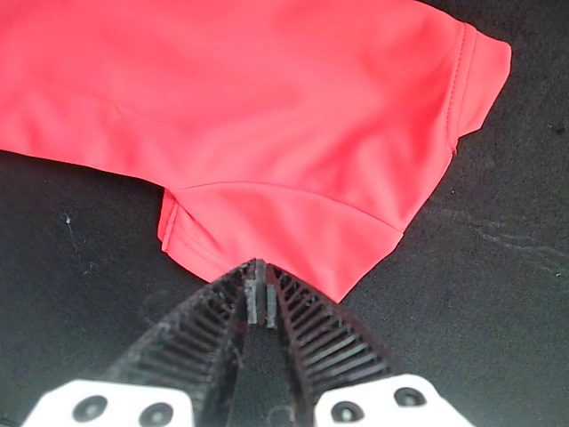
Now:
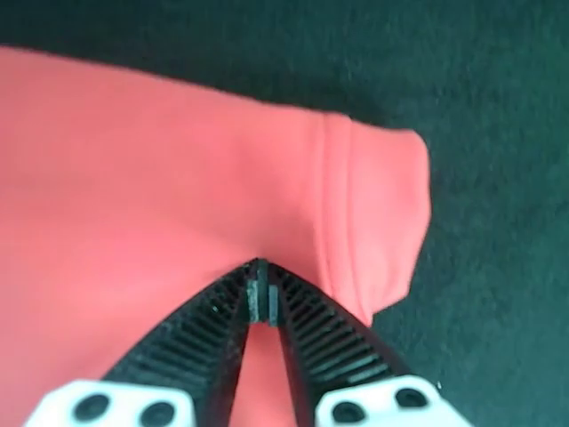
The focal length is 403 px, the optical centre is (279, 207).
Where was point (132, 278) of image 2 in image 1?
[300, 84]
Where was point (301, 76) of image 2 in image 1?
out of view
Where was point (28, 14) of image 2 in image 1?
out of view
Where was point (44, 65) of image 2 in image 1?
out of view
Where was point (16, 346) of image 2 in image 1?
[215, 111]
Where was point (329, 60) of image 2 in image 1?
out of view
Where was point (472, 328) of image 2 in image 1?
[475, 173]
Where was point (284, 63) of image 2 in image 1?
out of view
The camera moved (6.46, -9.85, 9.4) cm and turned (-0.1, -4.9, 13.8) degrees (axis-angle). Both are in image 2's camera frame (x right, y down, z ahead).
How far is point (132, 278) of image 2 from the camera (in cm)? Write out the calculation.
In image 1: (300, 84)
Lens distortion: small
With the camera's turn undone = (300, 84) rotated by (0.1, 4.9, -13.8) degrees = (304, 77)
Disparity in y = 77 - 278 = -201 px
Pixels from centre = 77 - 207 = -130 px
Depth = (focal length * move down - pixels from centre * move ahead) / disparity = (403 * (-9.85) - (-130) * 9.4) / (-201) = (-3969.55 - (-1222)) / (-201) = -2747.55 / (-201) = 13.7 cm
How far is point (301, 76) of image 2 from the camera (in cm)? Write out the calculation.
In image 1: out of view, so can't triangulate
Estimated depth ≈ 13.3 cm
